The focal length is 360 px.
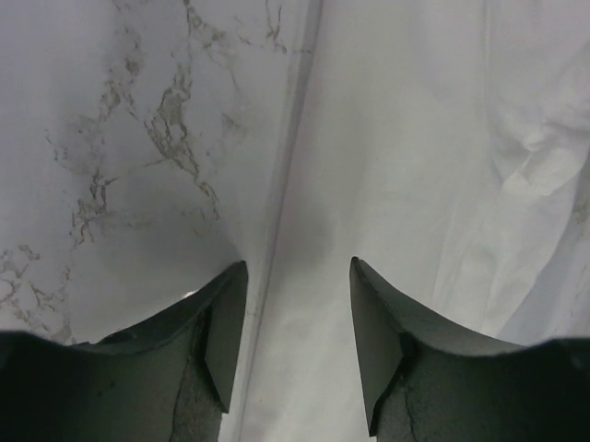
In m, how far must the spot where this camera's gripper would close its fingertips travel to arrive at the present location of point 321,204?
0.030

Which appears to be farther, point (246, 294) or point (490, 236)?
point (490, 236)

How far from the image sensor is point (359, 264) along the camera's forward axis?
13.1 cm

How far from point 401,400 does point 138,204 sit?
100 millimetres

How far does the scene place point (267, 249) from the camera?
0.155 meters

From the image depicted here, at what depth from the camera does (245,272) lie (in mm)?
141

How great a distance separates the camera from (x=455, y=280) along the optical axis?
22.7 cm

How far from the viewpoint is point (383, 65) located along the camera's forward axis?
15.1 cm

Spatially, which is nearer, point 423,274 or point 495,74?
point 495,74

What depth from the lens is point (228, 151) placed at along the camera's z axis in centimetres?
13.2

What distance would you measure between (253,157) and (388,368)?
89mm

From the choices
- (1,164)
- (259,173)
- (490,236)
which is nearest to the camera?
(1,164)

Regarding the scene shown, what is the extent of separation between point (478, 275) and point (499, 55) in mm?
134

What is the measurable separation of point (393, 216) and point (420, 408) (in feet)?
0.415

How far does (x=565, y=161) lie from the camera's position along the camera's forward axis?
0.808 feet

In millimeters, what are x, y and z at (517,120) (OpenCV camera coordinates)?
(124, -58, 203)

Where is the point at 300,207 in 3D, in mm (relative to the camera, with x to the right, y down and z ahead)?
(0, -6, 155)

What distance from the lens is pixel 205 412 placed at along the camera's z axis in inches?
3.46

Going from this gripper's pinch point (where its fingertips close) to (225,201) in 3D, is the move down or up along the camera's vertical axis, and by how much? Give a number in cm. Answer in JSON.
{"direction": "up", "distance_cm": 2.7}

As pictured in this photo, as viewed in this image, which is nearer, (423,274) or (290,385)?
(290,385)

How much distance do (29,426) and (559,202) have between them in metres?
0.313

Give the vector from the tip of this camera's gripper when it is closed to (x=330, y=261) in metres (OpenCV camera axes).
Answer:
(0.016, 0.000, 0.023)

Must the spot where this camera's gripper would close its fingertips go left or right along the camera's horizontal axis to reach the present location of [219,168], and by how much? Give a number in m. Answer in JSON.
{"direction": "left", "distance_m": 0.028}

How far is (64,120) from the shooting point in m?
0.104

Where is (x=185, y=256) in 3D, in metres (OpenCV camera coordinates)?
(-0.044, 0.013, 0.138)

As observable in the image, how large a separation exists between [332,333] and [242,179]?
9.7 centimetres

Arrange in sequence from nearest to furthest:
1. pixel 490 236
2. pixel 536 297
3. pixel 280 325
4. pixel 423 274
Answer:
pixel 280 325
pixel 423 274
pixel 490 236
pixel 536 297
